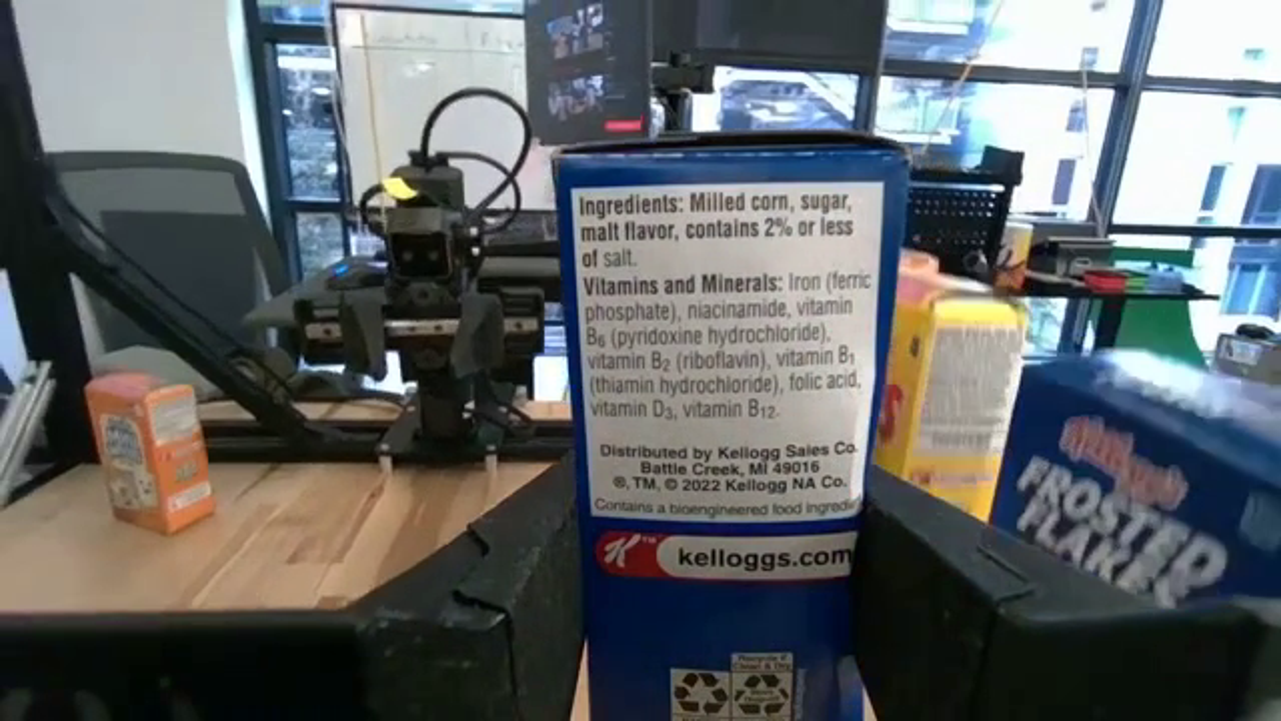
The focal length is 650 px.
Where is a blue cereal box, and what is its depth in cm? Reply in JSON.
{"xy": [731, 231], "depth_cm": 7.2}
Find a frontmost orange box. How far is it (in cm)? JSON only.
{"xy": [153, 457], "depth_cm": 51.7}
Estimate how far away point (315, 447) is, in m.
0.679
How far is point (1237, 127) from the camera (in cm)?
365.4
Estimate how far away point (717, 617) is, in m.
0.086
